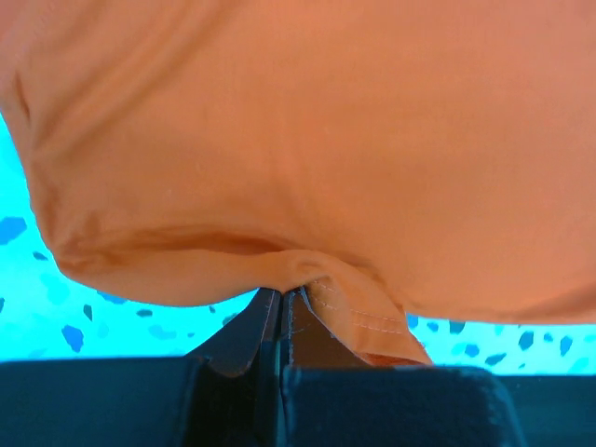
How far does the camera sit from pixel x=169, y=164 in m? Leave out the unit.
0.217
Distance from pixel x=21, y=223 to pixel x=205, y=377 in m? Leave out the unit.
0.241
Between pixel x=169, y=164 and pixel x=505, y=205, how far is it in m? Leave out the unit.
0.231
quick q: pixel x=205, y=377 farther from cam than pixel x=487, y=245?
Nope.
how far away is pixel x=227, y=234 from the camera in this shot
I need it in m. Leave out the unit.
0.235
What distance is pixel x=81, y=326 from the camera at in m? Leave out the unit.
0.245
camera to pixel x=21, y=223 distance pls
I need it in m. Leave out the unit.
0.218
